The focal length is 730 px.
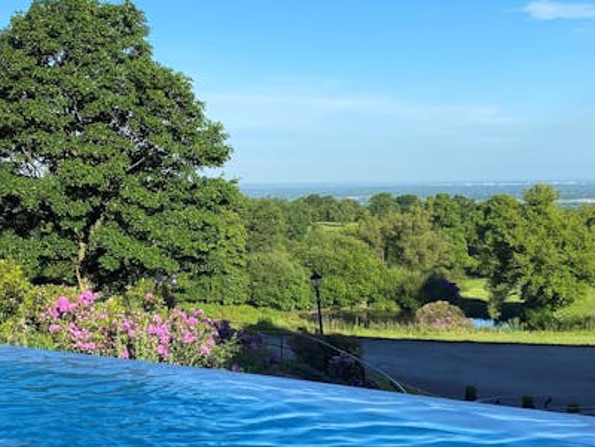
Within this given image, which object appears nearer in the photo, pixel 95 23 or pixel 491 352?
pixel 95 23

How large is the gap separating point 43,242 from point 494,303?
49619 mm

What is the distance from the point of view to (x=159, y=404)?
830 cm

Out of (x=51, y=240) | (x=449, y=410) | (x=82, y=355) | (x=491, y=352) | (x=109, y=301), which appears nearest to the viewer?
(x=449, y=410)

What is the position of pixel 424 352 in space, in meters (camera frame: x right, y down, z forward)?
(4.98, 5.19, 30.65)

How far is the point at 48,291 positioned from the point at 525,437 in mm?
8837

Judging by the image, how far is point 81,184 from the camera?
16.7 metres

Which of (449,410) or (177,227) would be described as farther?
(177,227)

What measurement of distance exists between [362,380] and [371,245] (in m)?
60.2

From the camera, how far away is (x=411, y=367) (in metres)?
26.4

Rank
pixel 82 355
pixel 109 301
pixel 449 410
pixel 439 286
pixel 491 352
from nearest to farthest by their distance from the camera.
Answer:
pixel 449 410 < pixel 82 355 < pixel 109 301 < pixel 491 352 < pixel 439 286

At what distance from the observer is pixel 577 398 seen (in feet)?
70.6

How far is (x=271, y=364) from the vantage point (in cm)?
1461

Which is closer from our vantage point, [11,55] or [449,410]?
[449,410]

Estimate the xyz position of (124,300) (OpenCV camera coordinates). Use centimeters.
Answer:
(-334, 147, 1374)

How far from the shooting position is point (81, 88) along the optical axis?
57.4 ft

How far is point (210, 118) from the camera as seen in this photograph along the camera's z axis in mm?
20241

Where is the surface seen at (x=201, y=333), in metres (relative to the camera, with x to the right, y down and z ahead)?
(-1.65, 1.86, 12.35)

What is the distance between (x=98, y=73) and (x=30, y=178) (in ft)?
10.5

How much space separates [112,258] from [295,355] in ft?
17.2

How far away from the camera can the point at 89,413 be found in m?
7.78

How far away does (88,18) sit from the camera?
1853 centimetres

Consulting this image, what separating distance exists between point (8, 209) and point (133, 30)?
5.90 m
